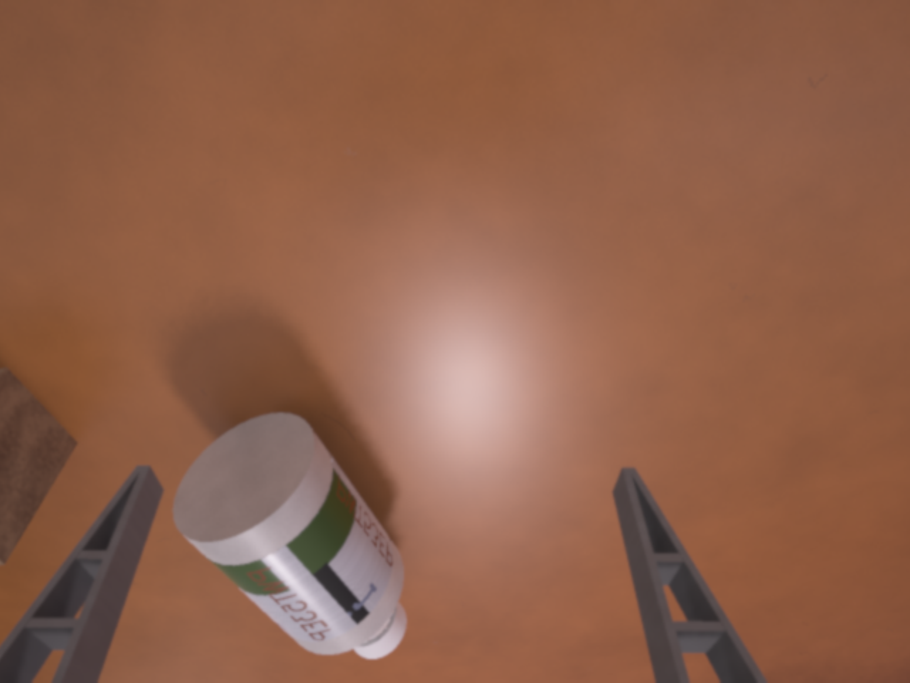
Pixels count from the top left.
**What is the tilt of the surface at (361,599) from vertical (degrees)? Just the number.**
45

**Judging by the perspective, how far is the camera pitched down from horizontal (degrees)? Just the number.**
52

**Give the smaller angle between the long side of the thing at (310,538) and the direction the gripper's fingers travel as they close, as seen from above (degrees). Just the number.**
69

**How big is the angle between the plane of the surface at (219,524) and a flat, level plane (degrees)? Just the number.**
90

